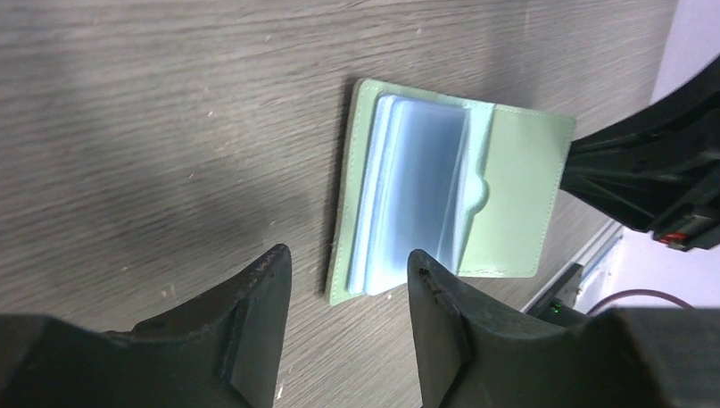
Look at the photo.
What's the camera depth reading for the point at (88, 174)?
10.5 cm

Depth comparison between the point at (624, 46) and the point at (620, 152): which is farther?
the point at (624, 46)

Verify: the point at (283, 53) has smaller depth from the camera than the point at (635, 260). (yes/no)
yes

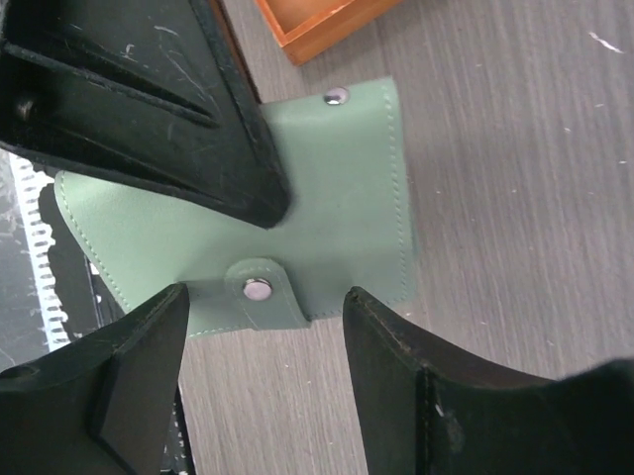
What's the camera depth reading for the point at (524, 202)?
33.2 cm

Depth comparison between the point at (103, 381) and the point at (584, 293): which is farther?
the point at (584, 293)

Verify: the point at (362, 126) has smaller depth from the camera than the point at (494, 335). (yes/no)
yes

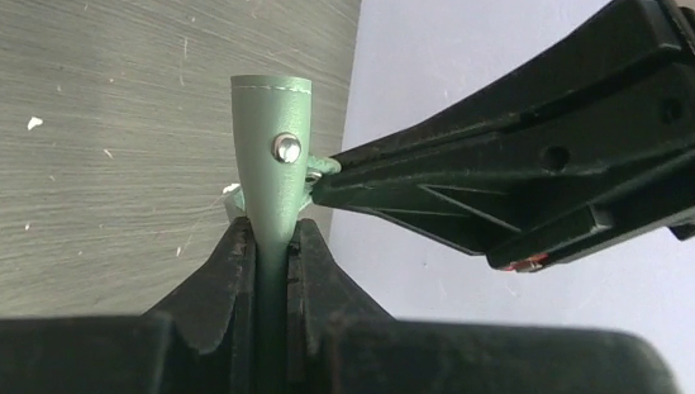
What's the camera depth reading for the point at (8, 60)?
27.9 cm

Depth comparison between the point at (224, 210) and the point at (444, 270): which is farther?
the point at (444, 270)

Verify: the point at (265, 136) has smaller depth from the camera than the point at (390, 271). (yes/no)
yes

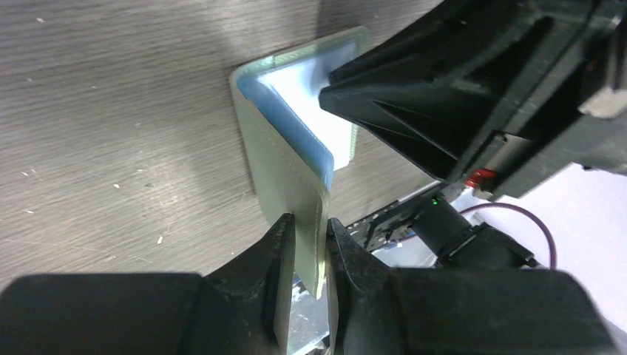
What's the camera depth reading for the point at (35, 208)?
13.9 cm

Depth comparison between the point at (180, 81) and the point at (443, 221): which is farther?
the point at (443, 221)

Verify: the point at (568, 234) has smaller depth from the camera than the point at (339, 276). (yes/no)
no

